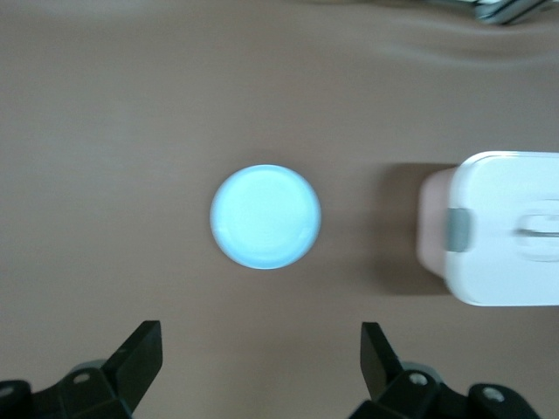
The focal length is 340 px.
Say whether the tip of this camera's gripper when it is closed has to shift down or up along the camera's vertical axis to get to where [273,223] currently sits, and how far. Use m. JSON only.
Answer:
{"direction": "up", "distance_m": 0.044}

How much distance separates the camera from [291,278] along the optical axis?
2.085 ft

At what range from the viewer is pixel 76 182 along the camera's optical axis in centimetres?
57.4

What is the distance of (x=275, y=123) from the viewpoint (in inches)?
24.05

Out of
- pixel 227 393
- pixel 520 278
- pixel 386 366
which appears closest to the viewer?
pixel 386 366

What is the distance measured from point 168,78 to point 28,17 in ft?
0.769

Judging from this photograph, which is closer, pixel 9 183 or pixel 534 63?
pixel 9 183

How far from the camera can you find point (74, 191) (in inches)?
22.65

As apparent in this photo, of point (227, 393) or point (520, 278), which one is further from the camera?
point (227, 393)

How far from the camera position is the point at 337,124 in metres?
0.626

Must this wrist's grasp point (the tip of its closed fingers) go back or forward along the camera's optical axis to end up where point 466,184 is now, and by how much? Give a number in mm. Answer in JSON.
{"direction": "forward", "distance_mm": 333}

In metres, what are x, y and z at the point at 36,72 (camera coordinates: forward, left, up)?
(0.554, 0.406, 0.233)

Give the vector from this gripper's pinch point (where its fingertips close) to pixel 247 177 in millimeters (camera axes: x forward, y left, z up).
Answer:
(437, 51, 125)

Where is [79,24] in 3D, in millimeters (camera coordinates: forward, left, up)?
(558, 336, 313)

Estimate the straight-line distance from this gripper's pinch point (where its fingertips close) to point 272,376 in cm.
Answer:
54.2

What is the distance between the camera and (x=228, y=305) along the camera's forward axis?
24.56 inches

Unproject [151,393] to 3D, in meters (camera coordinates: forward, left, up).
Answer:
(0.617, 0.240, -0.331)

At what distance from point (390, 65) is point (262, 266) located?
44.4 centimetres

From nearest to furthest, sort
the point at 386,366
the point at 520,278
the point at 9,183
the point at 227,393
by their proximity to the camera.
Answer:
the point at 386,366 < the point at 520,278 < the point at 9,183 < the point at 227,393

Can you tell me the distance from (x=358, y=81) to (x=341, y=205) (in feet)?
0.761

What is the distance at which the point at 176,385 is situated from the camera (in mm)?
622

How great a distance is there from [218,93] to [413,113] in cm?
36.6

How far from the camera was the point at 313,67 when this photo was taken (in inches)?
24.09

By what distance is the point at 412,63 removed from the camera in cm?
63.6

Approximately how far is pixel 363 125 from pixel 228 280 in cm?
38.2

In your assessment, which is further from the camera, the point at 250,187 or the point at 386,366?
the point at 250,187

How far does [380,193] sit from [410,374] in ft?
1.852
